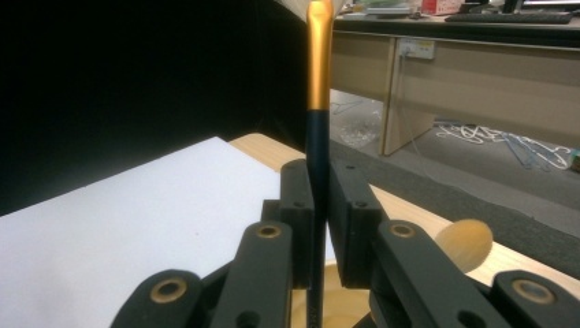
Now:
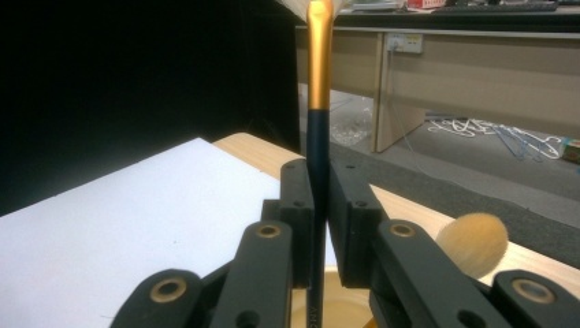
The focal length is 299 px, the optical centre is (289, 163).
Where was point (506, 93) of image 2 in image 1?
[516, 102]
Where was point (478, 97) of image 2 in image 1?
[487, 105]
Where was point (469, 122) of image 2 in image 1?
[478, 129]
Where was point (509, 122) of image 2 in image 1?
[517, 130]
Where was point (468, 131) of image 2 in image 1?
[477, 138]
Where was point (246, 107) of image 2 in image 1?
[259, 106]
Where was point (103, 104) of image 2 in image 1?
[124, 100]
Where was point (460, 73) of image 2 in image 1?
[470, 80]
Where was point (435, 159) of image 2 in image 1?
[442, 164]
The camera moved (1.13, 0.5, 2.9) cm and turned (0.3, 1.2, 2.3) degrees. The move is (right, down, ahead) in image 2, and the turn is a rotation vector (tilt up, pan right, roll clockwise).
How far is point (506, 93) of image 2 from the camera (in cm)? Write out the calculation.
In image 1: (516, 102)
Lens distortion: small
With the camera's turn undone = (516, 102) rotated by (-0.3, -1.2, -2.3) degrees = (504, 96)
Shift in y = 96 - 93 = 3 px, too small to triangulate
Estimated depth ≈ 116.2 cm
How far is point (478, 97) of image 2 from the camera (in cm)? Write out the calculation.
In image 1: (487, 105)
Lens distortion: small
With the camera's turn undone = (487, 105) rotated by (-0.3, -1.2, -2.3) degrees = (476, 100)
Shift in y = 100 - 97 = 3 px, too small to triangulate
Estimated depth ≈ 123.1 cm
